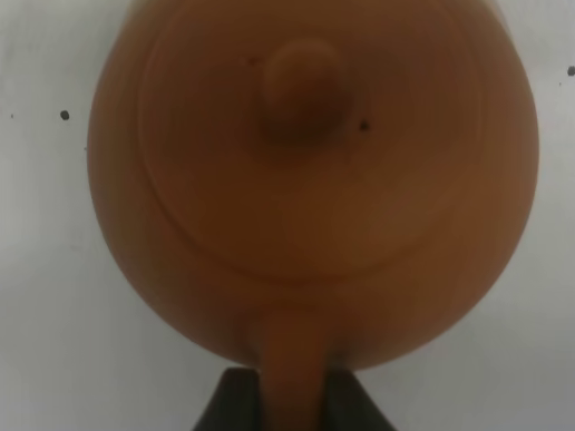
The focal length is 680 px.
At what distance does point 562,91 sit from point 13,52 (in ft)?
0.447

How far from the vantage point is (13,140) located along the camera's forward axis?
0.599ft

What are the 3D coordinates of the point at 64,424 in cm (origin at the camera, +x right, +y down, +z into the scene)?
(-6.8, 6.4, 20.7)

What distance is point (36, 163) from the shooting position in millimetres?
184

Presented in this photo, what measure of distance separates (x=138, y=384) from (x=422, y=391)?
81mm

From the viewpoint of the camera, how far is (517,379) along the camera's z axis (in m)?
0.183

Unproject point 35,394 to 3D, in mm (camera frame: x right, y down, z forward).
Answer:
(-76, 54, 205)

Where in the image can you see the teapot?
(303, 163)

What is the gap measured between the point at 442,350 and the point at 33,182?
0.120 meters

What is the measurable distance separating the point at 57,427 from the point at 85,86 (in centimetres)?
10.5

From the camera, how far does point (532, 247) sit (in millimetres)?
172

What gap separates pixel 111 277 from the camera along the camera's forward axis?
0.190 m

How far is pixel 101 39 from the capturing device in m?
0.171

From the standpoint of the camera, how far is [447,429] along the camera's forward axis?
0.189m

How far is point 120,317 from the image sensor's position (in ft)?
0.634
